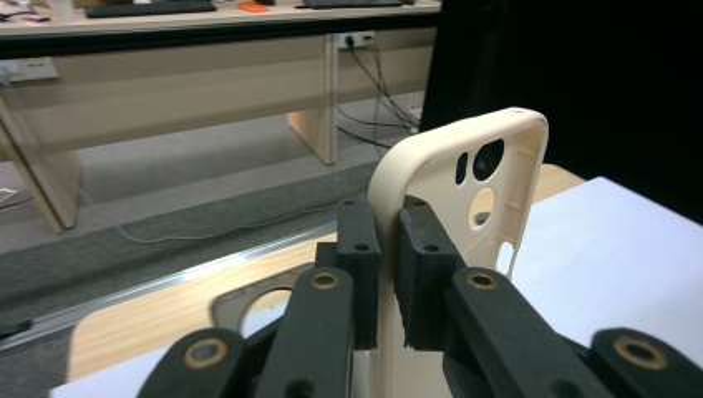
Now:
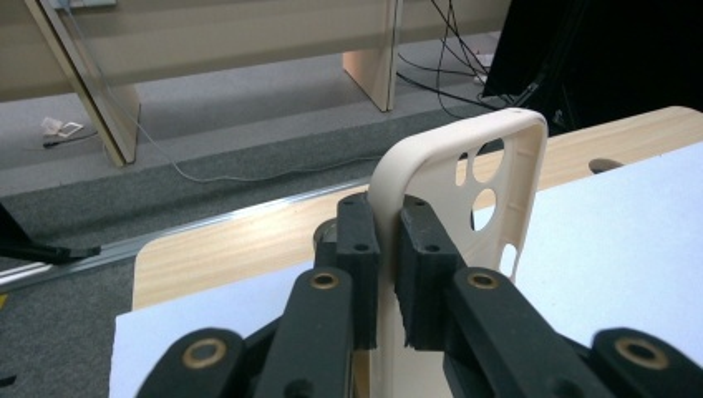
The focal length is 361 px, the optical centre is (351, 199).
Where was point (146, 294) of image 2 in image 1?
[85, 365]
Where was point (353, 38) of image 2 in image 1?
[294, 101]
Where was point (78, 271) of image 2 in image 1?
[6, 349]
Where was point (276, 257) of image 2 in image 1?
[207, 319]
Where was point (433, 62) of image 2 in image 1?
[370, 116]
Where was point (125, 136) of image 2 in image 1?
[64, 201]
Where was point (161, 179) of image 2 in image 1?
[104, 243]
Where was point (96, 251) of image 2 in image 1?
[28, 325]
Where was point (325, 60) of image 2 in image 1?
[272, 117]
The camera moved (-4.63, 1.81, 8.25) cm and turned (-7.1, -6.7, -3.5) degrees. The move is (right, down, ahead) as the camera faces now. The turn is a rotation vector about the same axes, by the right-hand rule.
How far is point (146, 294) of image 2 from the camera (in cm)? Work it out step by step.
In image 1: (85, 365)
Lens distortion: small
Corrected for the turn = (85, 365) rotated by (7.1, 6.7, 3.5) degrees = (148, 291)
Disparity in y = 291 - 294 = -3 px, too small to triangulate
Depth ~ 32.7 cm
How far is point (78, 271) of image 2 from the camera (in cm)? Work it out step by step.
In image 1: (6, 349)
Lens distortion: small
Corrected for the turn = (6, 349) rotated by (7.1, 6.7, 3.5) degrees = (83, 270)
Disparity in x = 83 - 78 = 5 px, too small to triangulate
Depth ~ 114.7 cm
